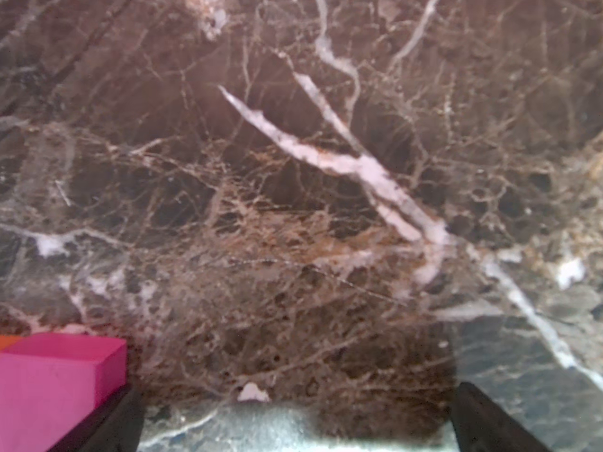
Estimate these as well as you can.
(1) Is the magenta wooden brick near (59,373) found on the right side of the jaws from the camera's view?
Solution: No.
